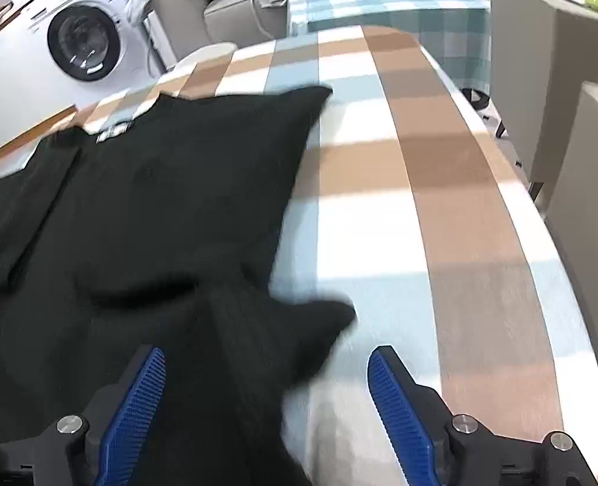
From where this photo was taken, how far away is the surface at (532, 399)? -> roughly 5.6 inches
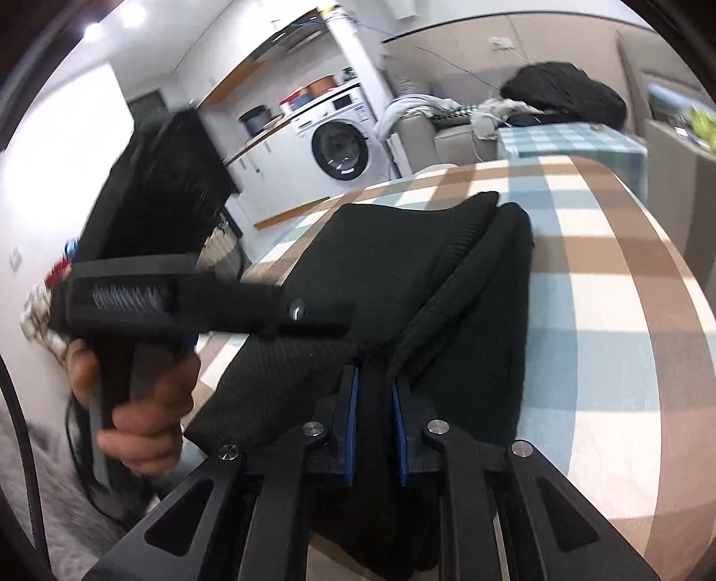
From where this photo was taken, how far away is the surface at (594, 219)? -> roughly 9.0 inches
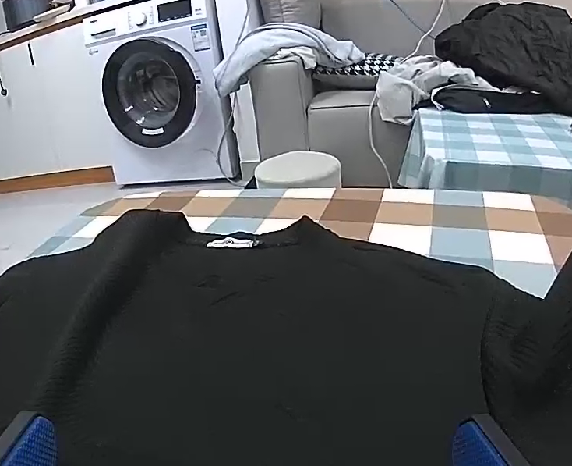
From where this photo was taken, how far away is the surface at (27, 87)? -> roughly 89.7 inches
